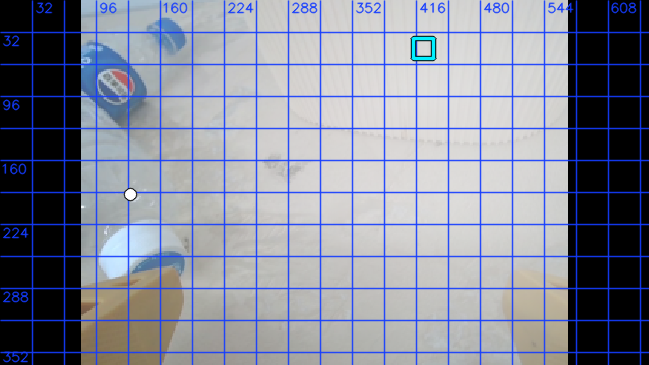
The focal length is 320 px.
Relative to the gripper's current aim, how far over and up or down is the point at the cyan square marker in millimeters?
right: 36 / up: 56
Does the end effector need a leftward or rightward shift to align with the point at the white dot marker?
left
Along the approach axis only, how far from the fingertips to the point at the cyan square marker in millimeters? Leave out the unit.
87
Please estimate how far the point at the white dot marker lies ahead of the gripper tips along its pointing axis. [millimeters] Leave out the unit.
62
